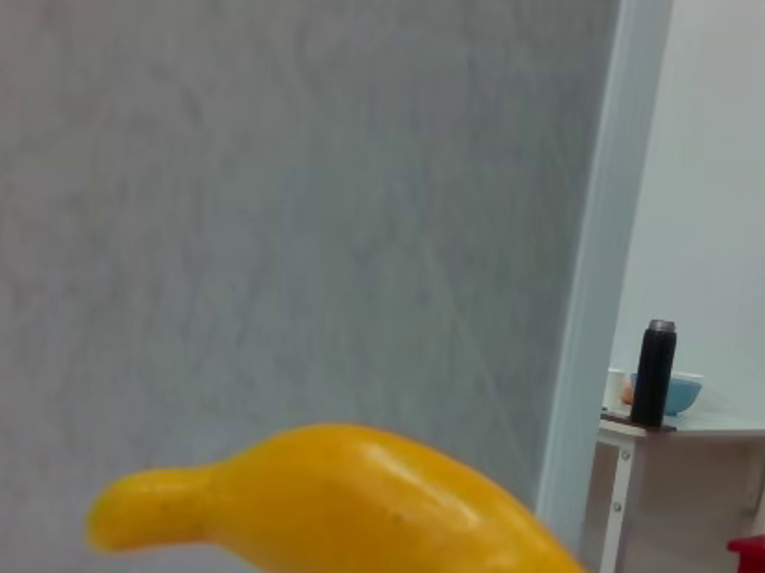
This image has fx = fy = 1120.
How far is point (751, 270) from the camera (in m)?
2.433
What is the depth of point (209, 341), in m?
0.696
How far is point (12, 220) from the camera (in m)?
0.593
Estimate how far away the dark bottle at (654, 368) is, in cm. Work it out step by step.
Real size ≈ 20.1 cm
Opposite edges: (645, 426), (663, 320)
Size in pixels = √((663 − 645)² + (426 − 320)²) = 108 px
Distance = focal length × real size / size in pixels = 1120 × 20.1 / 108 = 208.4 cm
